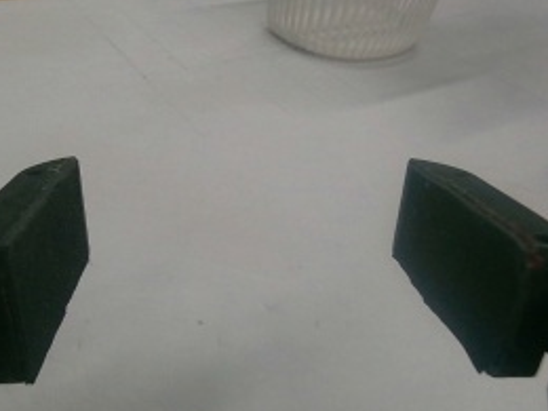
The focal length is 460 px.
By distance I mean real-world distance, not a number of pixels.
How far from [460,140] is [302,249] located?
14.6 centimetres

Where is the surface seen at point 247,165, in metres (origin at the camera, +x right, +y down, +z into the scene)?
(-0.014, -0.020, 0.234)

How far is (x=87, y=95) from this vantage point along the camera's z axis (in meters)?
0.256

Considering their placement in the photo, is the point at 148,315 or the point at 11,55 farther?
the point at 11,55

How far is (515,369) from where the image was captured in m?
0.083

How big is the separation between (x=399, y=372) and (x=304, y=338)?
3.4 cm

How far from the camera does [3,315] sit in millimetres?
69

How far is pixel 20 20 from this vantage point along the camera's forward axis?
314 mm

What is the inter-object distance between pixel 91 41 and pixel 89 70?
42mm

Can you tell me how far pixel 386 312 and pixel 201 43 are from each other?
0.239 meters

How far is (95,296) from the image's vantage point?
0.160 m

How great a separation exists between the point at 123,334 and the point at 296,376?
0.199 ft

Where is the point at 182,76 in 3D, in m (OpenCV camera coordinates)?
(-0.059, -0.082, 0.291)

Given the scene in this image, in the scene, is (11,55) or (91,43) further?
(91,43)

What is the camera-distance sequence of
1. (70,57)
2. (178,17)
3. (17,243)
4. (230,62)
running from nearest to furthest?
(17,243)
(70,57)
(230,62)
(178,17)

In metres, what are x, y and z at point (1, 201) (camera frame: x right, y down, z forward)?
(-0.053, -0.001, 0.082)

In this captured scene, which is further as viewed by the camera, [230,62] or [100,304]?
[230,62]

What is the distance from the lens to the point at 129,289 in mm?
165

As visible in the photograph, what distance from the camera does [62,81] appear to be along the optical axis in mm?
262

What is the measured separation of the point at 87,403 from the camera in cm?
13.2

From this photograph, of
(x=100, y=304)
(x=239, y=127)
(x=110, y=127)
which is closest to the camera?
(x=100, y=304)

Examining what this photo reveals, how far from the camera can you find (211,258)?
0.185 meters

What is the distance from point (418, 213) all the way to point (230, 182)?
0.130 metres
